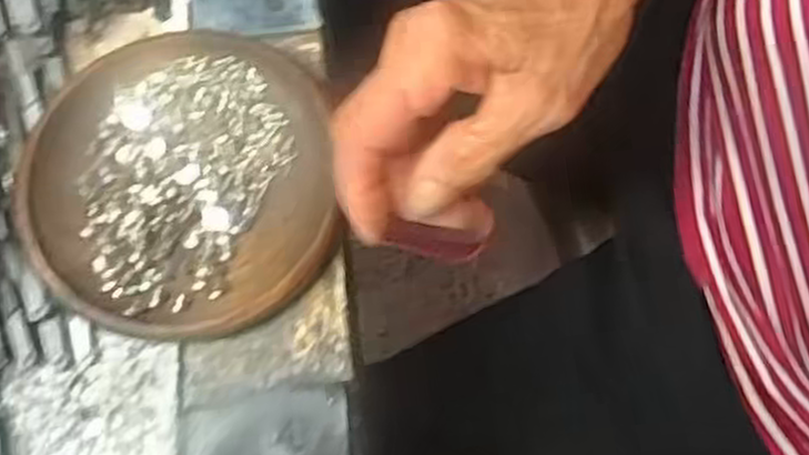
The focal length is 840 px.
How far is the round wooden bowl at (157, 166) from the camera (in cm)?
31.3
